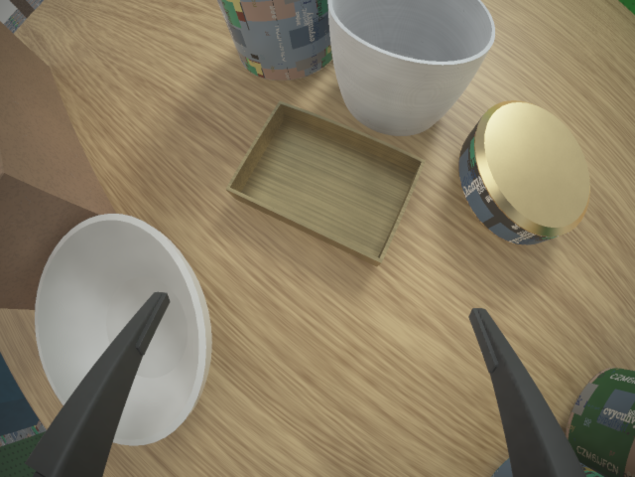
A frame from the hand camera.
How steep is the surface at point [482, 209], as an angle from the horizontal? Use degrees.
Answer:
90
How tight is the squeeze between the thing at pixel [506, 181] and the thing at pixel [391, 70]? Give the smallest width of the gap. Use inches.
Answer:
0.7
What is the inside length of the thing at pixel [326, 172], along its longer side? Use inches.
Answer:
3.5
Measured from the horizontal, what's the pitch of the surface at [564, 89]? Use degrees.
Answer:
0
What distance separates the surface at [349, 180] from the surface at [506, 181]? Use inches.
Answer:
3.5
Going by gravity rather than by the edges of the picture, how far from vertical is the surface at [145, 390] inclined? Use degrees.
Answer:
49
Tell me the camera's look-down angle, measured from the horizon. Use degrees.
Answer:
79
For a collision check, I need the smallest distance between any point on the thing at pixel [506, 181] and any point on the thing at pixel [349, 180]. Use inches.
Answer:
1.0
